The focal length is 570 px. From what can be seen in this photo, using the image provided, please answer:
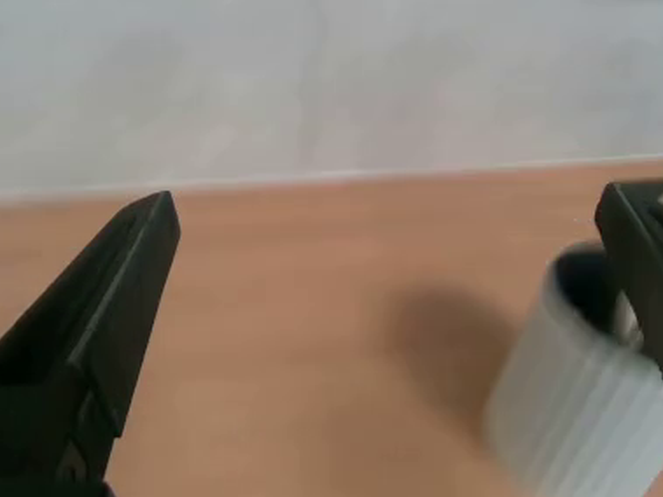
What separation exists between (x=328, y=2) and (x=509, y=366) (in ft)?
1.523

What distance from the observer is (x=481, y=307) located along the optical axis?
64.6 centimetres

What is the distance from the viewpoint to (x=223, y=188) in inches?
29.77

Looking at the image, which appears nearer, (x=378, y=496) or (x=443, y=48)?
(x=378, y=496)

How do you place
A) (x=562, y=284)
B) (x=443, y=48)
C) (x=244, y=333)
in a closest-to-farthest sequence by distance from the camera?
(x=562, y=284)
(x=244, y=333)
(x=443, y=48)

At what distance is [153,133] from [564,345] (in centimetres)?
55.1

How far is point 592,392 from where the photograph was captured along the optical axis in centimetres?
39.3

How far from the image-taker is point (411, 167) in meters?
0.861

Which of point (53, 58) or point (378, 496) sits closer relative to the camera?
point (378, 496)

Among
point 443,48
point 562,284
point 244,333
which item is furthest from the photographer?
point 443,48

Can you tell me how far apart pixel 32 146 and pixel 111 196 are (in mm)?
108

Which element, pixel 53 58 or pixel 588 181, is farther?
pixel 588 181

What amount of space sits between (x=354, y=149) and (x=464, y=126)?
17.2 centimetres

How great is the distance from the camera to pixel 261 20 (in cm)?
66.6

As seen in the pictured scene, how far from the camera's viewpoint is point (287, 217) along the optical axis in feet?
2.360

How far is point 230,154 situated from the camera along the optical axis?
773 millimetres

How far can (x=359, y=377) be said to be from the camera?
0.548m

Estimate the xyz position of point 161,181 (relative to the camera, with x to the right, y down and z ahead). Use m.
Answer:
(-0.220, -0.088, 0.748)

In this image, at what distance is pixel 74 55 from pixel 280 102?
24.6cm

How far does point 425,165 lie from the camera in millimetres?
865

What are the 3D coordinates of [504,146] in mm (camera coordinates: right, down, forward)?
(272, -161, 884)

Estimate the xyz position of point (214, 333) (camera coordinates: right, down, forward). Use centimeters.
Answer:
(-11.4, 8.2, 56.6)

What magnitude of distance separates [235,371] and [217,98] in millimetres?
357
